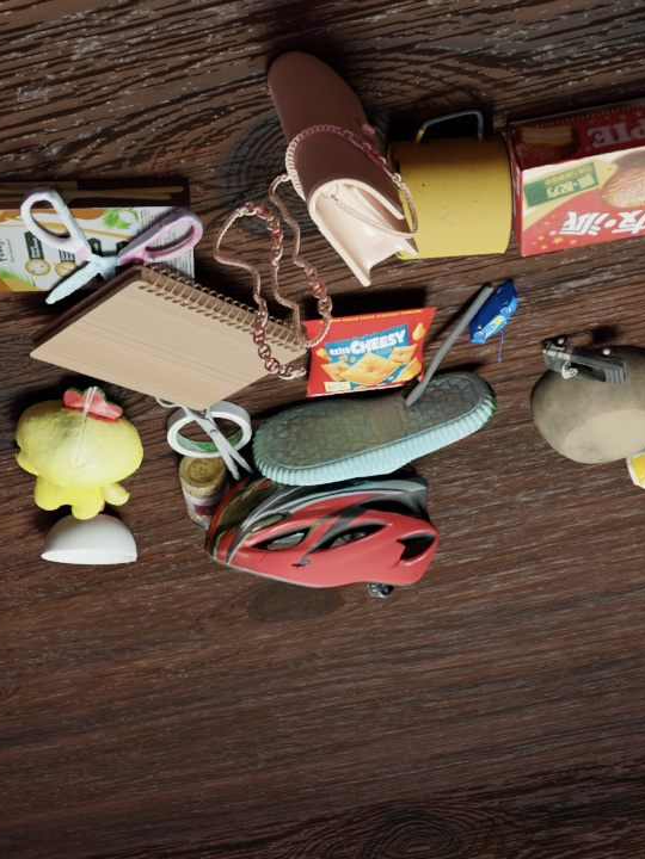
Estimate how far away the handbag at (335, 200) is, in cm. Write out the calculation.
Opposite edges: (290, 51), (290, 379)
Real size across the view ≈ 24.9 cm
Size in the image = 379 - 51 = 328 px
Focal length ≈ 1100 px
Distance = focal length × real size / size in the image = 1100 × 24.9 / 328 = 83.5 cm
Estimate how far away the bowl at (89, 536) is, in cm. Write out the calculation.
Opposite edges: (41, 554), (137, 551)
Real size across the view ≈ 11.9 cm
Size in the image = √((137 - 41)² + (554 - 551)²) = 96 px
Distance = focal length × real size / size in the image = 1100 × 11.9 / 96 = 136.4 cm
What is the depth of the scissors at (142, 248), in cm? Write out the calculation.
Opposite edges: (50, 290), (202, 233)
Real size across the view ≈ 13.6 cm
Size in the image = √((202 - 50)² + (290 - 233)²) = 162 px
Distance = focal length × real size / size in the image = 1100 × 13.6 / 162 = 92.3 cm
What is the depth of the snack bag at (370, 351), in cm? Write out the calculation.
Opposite edges: (307, 396), (434, 307)
Real size across the view ≈ 16.0 cm
Size in the image = √((434 - 307)² + (396 - 307)²) = 155 px
Distance = focal length × real size / size in the image = 1100 × 16.0 / 155 = 113.5 cm
